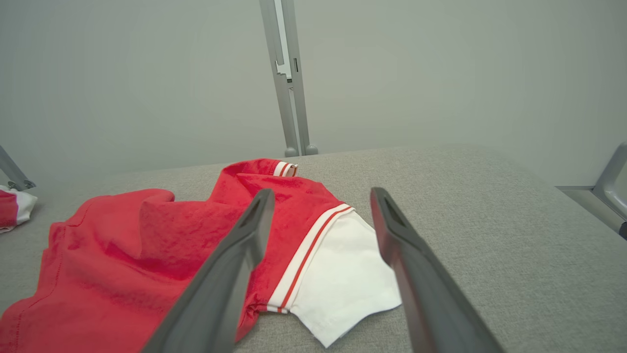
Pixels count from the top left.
Tell me the distance between the camera and the surface at column 244, row 41. In cm, please. -> 62.3 cm
What's the distance from my viewpoint to the surface at column 370, row 324? In cm, please. -> 19.9 cm
Work out which of the surface at column 520, row 62 and the surface at column 78, row 241 is closer to the camera. -> The surface at column 78, row 241
